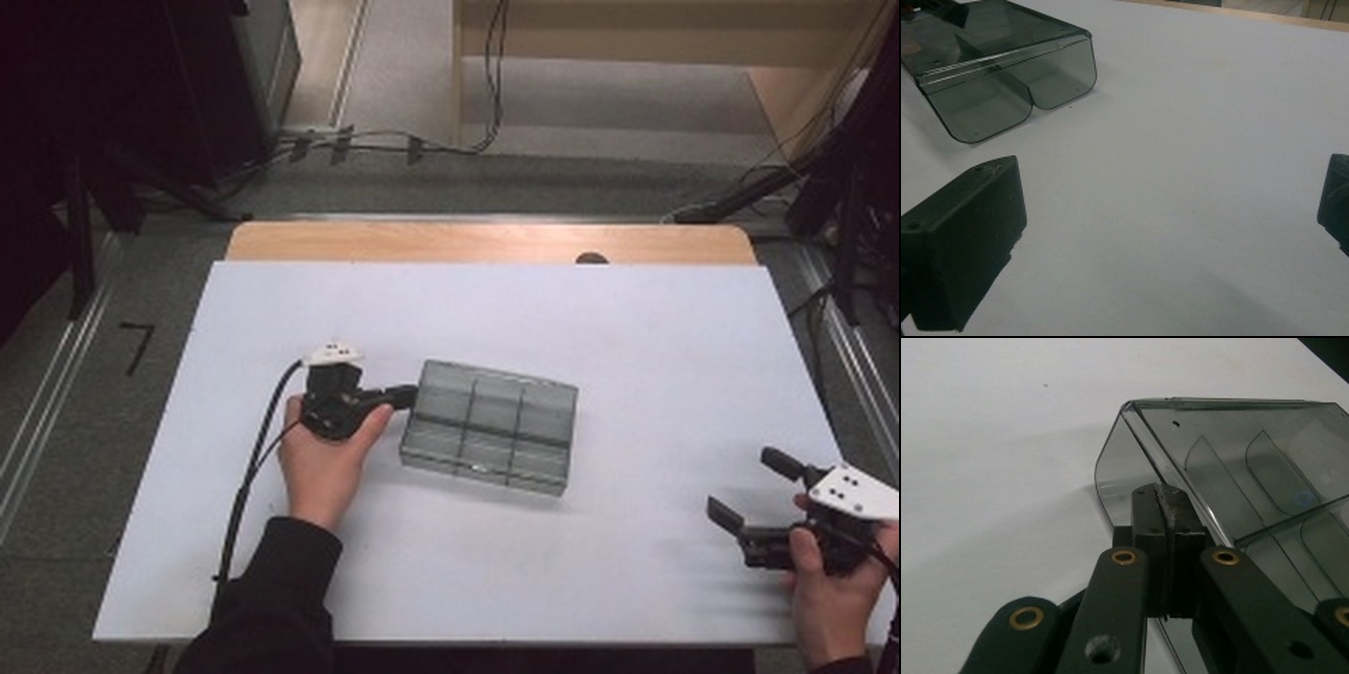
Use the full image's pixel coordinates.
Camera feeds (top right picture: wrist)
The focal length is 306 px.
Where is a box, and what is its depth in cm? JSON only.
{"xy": [994, 49], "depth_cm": 20.9}
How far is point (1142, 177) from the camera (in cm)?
18.2
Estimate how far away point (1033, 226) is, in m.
0.16
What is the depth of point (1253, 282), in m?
0.13
